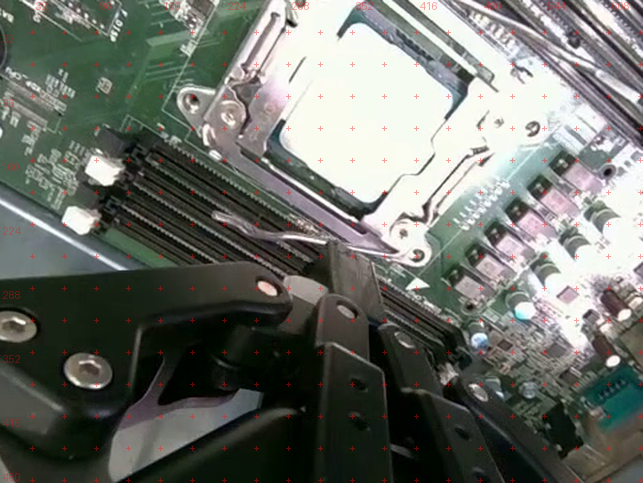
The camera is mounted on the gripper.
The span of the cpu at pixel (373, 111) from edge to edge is 4cm.
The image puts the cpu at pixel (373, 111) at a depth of 16cm.
